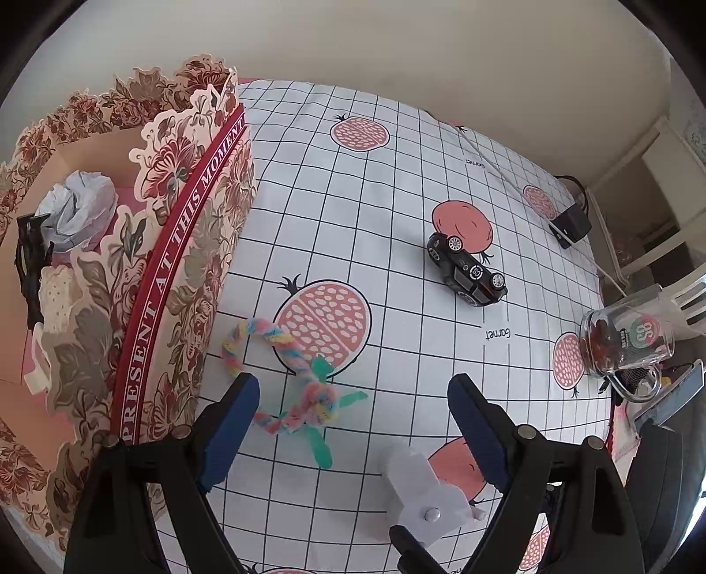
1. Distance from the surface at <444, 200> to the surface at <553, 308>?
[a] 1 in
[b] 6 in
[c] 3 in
[b] 6 in
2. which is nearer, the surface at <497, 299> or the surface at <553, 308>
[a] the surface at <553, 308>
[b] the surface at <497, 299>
[b] the surface at <497, 299>
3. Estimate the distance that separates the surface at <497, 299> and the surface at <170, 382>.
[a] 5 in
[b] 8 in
[b] 8 in
